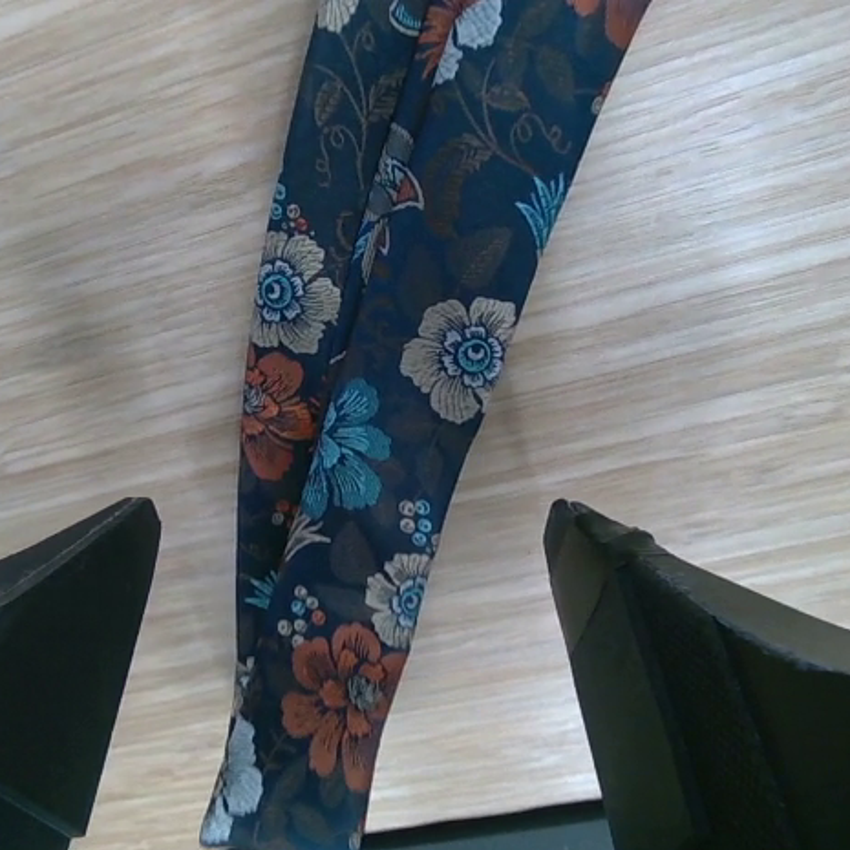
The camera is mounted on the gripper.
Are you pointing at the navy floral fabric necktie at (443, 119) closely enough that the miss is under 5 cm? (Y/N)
N
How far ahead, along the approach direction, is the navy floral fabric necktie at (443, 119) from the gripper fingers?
about 0.040 m
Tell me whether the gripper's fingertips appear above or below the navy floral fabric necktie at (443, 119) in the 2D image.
below
